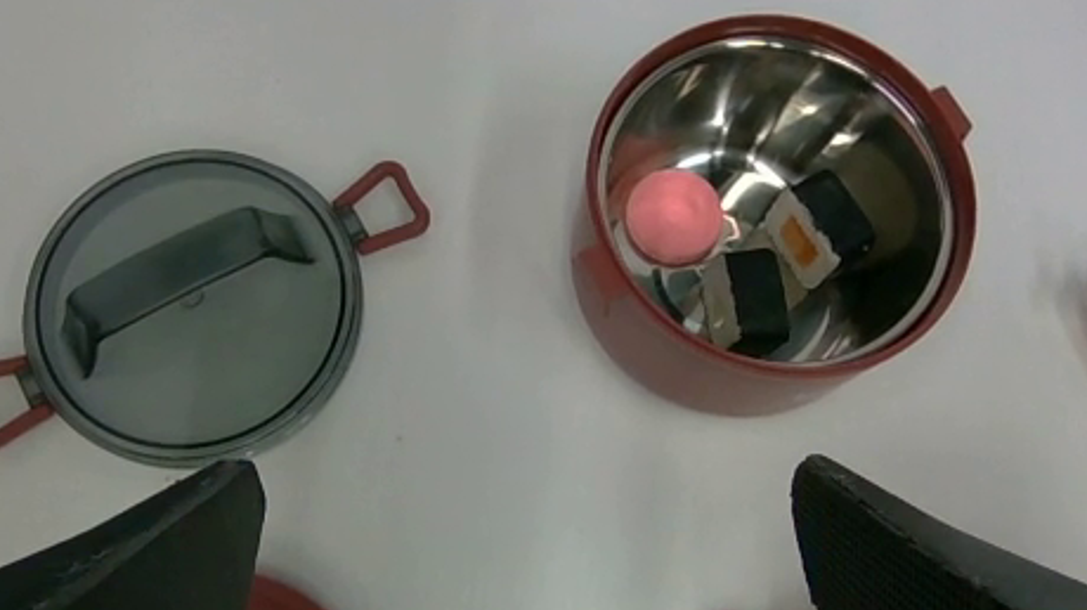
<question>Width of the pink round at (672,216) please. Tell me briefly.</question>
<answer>My estimate is 1.8in.</answer>
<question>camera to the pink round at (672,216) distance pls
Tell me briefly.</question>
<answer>It's roughly 16.5in from the lens.</answer>
